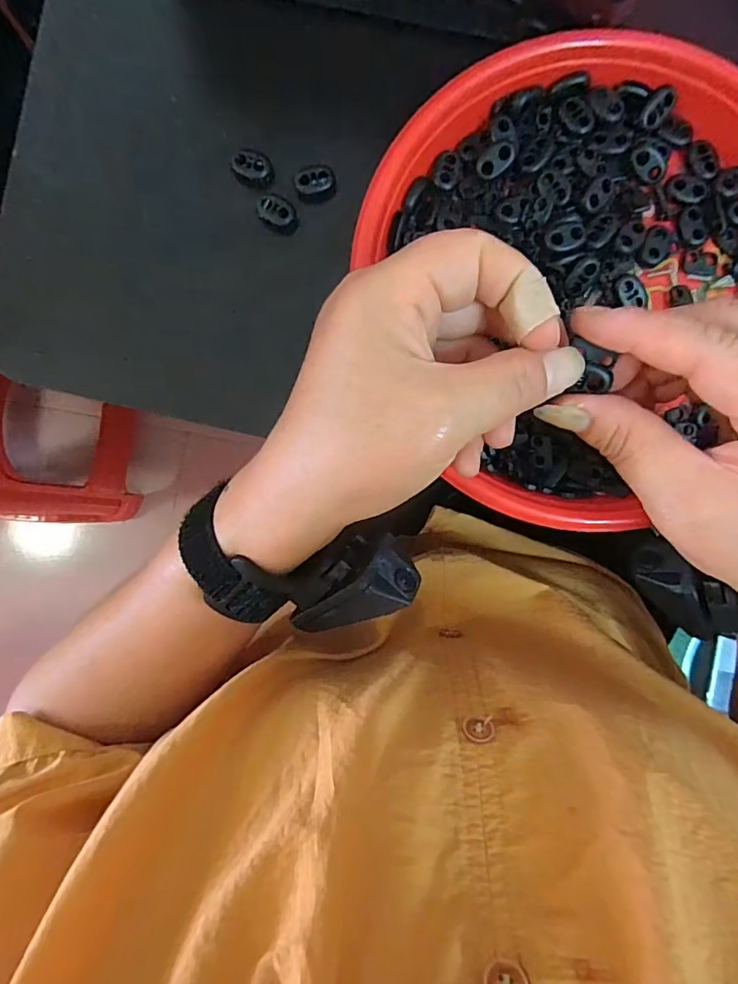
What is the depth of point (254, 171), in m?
0.272
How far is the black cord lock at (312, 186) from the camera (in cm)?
27.8
